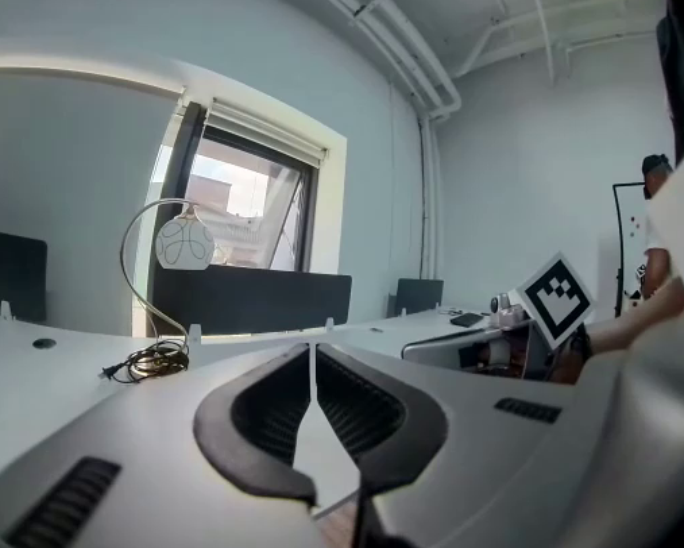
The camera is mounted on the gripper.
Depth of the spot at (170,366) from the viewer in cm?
35.1
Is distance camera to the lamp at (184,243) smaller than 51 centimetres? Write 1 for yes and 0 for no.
1
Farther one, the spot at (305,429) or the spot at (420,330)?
spot at (420,330)
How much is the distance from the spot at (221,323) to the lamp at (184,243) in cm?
35.0
